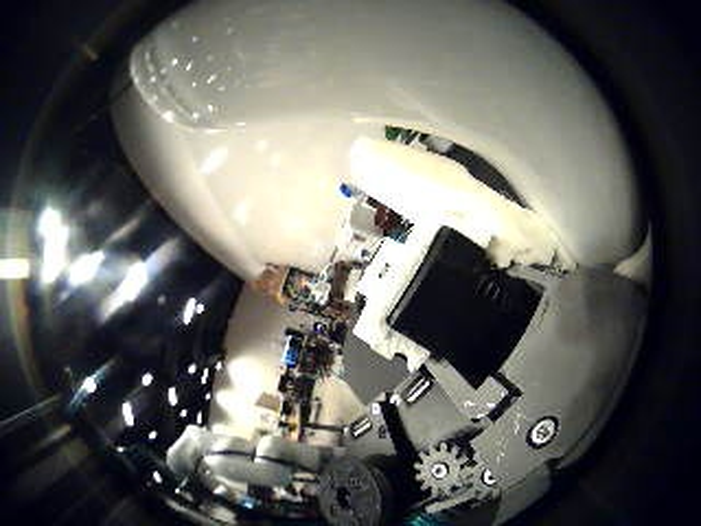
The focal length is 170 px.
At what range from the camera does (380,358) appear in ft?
1.352

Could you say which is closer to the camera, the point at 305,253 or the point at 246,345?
the point at 305,253

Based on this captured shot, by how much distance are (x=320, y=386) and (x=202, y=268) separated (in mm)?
4381

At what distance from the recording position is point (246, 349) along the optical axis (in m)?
4.630

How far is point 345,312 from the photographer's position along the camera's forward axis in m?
1.561

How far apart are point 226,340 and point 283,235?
561.0 cm

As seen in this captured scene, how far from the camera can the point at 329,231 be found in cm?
142.8

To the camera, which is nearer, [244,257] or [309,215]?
[309,215]

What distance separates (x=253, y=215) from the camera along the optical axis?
1535mm

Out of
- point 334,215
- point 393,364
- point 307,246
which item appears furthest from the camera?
point 307,246

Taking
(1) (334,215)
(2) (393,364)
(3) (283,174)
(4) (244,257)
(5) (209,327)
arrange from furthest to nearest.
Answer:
(5) (209,327) > (4) (244,257) > (1) (334,215) > (3) (283,174) > (2) (393,364)

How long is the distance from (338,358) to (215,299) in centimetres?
415.5

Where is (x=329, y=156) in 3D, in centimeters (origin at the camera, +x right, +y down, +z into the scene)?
(-9.8, -55.8, 81.6)

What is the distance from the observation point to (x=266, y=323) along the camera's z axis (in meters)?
5.236

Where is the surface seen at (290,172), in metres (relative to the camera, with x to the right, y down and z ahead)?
(-0.372, -0.561, 0.965)

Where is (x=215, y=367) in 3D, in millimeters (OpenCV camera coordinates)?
(-4563, 3774, 4003)

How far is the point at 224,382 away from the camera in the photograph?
3.814 m

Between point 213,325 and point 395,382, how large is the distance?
610.8 centimetres

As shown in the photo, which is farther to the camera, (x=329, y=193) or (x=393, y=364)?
(x=329, y=193)

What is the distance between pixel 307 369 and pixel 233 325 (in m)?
3.417

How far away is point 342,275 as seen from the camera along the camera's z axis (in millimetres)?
1605

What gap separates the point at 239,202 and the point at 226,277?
4719 millimetres

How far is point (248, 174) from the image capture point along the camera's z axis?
1.046 metres
